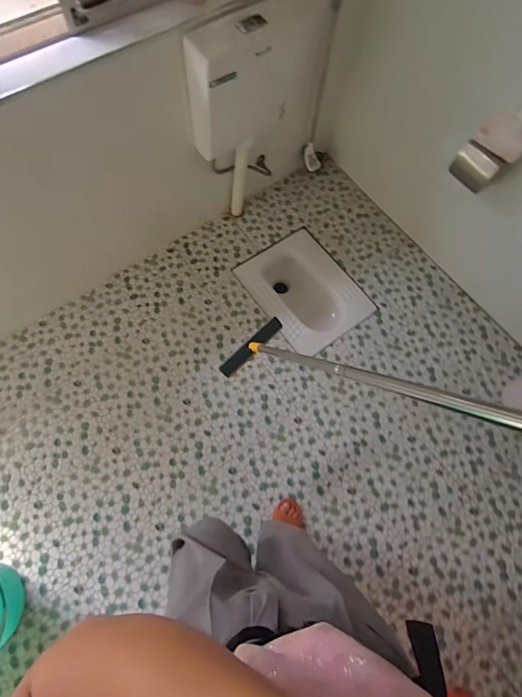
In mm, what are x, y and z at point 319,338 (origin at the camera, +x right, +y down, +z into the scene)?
(239, -44, 1522)

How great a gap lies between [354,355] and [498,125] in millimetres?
861

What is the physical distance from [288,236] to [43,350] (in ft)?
3.835

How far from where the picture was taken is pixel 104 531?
122.9cm

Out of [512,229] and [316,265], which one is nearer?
[512,229]

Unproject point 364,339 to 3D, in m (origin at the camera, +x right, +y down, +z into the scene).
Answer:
(0.427, -0.040, 1.537)

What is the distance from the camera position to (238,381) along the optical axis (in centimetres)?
142.8

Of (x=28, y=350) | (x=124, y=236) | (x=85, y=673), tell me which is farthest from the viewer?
(x=124, y=236)

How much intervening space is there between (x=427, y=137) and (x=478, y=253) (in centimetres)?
57.6

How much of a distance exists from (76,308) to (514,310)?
1761mm

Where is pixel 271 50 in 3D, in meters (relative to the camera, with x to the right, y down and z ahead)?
(0.028, -0.834, 0.978)

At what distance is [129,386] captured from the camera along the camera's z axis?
54.78 inches

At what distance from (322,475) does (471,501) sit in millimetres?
552

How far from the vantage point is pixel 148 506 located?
1262mm

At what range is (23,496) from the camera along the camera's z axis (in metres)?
1.244

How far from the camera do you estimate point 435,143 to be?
1.568 meters

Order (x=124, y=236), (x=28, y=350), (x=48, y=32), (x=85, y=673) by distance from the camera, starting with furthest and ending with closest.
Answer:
(x=124, y=236)
(x=28, y=350)
(x=48, y=32)
(x=85, y=673)

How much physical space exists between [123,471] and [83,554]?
0.904 ft

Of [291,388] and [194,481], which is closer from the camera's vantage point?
[194,481]

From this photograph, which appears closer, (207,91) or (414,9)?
(207,91)

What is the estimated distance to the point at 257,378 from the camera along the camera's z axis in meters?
1.437

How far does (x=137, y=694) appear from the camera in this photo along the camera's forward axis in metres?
0.169

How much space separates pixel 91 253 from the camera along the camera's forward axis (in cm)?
160.0
